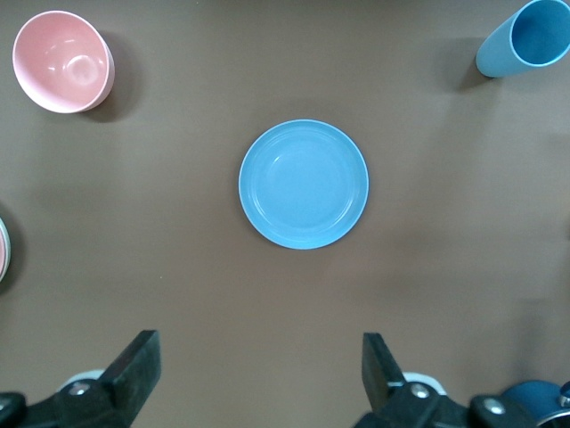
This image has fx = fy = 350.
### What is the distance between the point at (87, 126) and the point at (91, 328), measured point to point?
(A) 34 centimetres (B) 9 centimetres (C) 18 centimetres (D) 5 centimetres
A

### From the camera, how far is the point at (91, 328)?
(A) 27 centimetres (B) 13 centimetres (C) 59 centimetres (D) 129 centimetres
C

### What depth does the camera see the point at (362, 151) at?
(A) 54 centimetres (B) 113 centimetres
A

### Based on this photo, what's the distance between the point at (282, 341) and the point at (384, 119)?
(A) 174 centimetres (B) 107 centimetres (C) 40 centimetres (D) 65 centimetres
C

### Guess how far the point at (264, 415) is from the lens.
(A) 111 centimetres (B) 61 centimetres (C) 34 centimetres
B

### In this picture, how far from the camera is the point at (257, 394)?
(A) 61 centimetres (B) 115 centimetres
A

